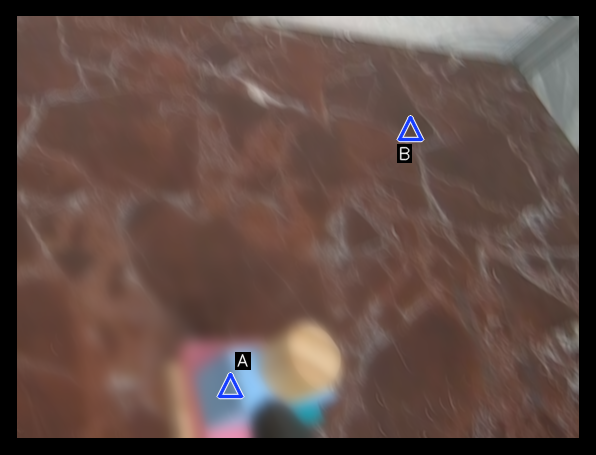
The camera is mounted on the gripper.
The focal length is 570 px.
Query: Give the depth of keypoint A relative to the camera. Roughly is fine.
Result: 34 centimeters
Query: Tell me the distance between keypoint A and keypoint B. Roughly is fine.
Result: 41 centimeters
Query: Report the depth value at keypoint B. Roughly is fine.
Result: 68 centimeters
